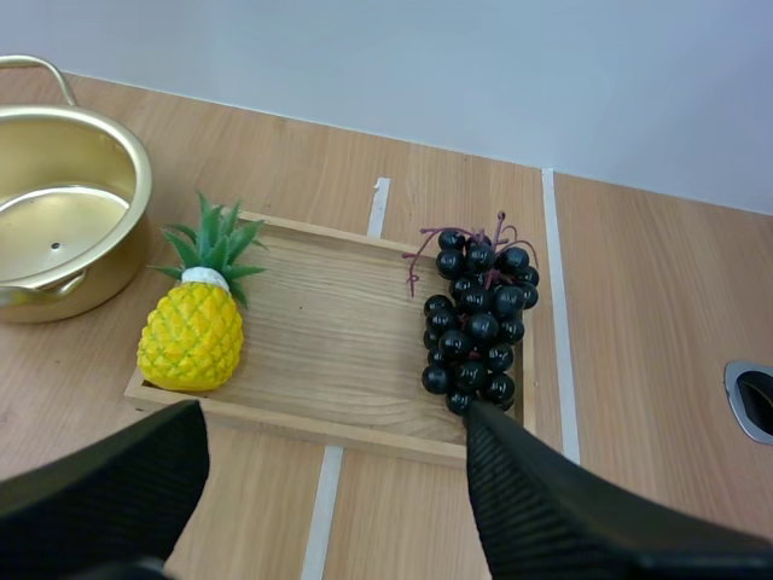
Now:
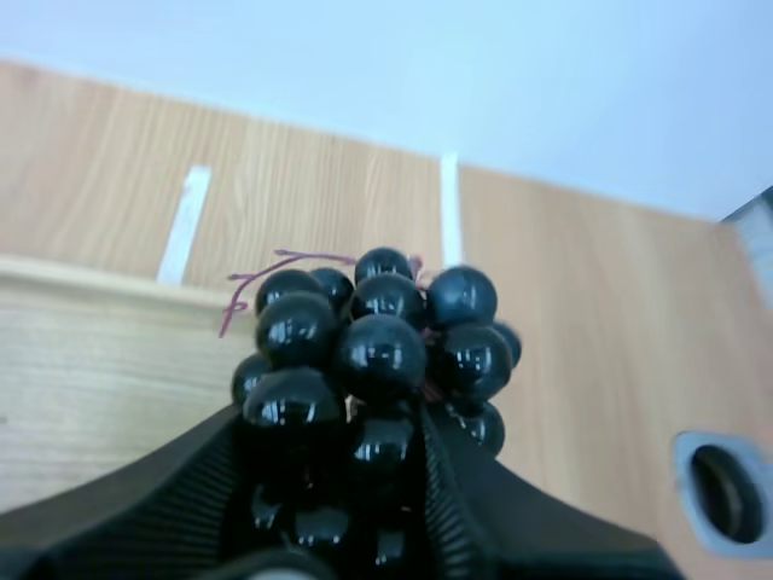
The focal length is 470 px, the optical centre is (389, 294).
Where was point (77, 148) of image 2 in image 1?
[312, 164]
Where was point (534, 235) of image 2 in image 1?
[613, 222]
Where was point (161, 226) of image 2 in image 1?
[364, 210]
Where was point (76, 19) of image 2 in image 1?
[316, 88]
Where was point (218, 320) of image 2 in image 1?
[406, 263]
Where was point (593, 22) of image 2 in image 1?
[652, 71]
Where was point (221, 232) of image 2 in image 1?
[400, 215]
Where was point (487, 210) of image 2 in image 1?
[577, 205]
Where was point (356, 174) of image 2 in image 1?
[483, 180]
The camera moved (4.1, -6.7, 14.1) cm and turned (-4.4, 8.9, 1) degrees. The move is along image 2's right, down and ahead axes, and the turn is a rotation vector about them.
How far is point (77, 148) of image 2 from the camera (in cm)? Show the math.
Match in image 1: (312, 164)
Lens distortion: small
With the camera's turn undone = (312, 164) rotated by (4.4, -8.9, -1) degrees = (229, 120)
Parallax in x = 229 - 77 = 152 px
Pixels from centre = 229 - 389 = -160 px
Depth = (focal length · move right - pixels from centre · move ahead) / parallax = (470 · 4.1 - (-160) · 14.1) / 152 = (1927 - (-2256)) / 152 = 4183 / 152 = 27.5 cm
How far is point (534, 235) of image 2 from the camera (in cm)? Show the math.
Match in image 1: (613, 222)
Lens distortion: small
With the camera's turn undone = (613, 222) rotated by (4.4, -8.9, -1) degrees = (530, 187)
Parallax in y = 187 - 235 = -48 px
Pixels from centre = 187 - 294 = -107 px
Depth = (focal length · move down - pixels from centre · move ahead) / parallax = (470 · (-6.7) - (-107) · 14.1) / (-48) = (-3149 - (-1508.7)) / (-48) = -1640.3 / (-48) = 34.2 cm
